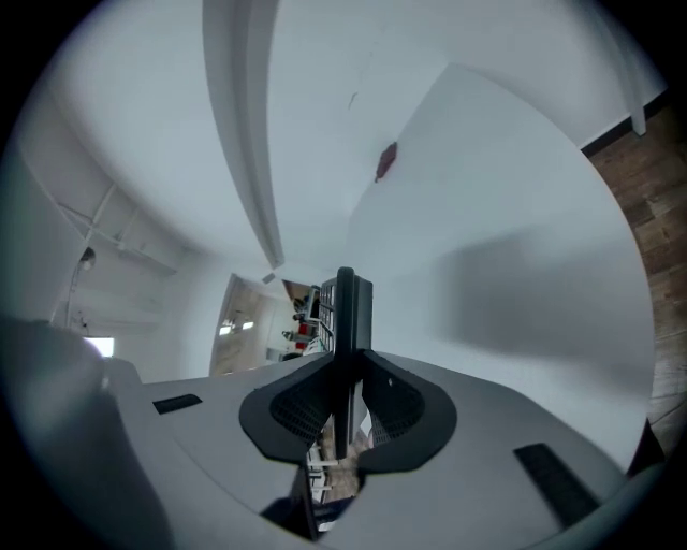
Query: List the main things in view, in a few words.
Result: Black and grey gripper, white surfaces, small dark red object, brown wood-look floor
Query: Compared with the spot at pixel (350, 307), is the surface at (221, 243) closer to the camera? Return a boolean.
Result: False
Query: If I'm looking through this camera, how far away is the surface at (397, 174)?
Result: About 0.473 metres.
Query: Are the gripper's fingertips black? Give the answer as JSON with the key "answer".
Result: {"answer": "yes"}
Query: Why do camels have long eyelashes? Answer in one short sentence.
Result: Their long eyelashes help keep blowing sand out of their eyes.
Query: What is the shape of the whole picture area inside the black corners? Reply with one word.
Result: Round
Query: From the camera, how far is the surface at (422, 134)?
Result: About 0.346 metres.
